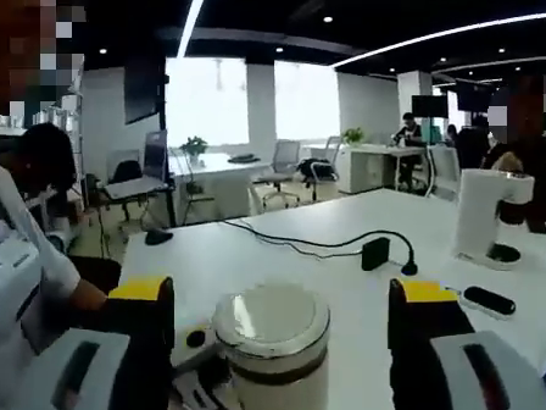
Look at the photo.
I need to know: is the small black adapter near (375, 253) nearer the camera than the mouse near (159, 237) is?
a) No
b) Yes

b)

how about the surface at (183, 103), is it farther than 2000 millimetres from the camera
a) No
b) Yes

b)

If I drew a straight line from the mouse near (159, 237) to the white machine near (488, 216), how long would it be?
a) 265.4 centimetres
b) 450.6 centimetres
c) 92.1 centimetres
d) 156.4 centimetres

c)

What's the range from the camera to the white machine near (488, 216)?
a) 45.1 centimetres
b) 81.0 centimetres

a)

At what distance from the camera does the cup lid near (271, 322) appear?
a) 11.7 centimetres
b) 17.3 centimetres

a)

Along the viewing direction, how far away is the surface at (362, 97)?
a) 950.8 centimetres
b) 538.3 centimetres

b)

